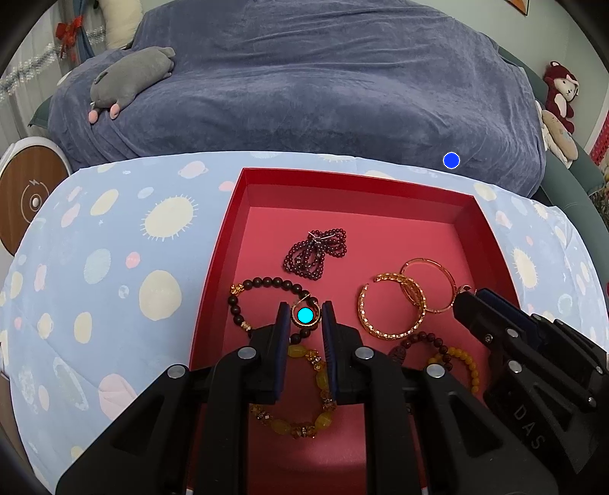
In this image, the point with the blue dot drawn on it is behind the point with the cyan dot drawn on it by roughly 485 mm.
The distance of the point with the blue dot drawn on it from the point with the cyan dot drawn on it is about 788 mm.
